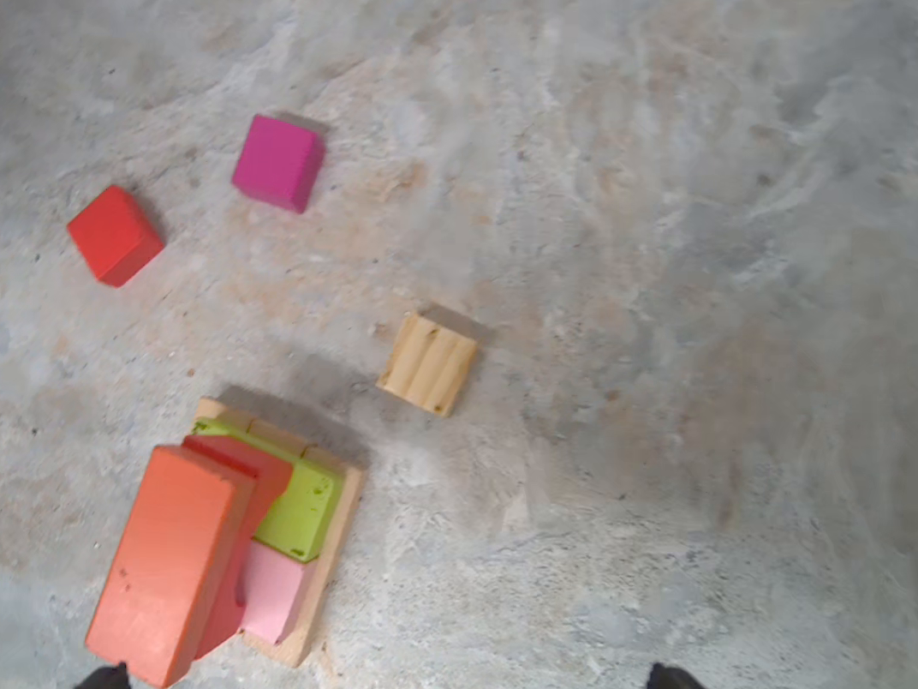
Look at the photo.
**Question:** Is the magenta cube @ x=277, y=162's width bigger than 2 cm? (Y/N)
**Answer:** Y

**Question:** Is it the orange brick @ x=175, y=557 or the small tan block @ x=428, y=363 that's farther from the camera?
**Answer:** small tan block

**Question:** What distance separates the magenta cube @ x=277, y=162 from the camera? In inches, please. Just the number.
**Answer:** 9.5

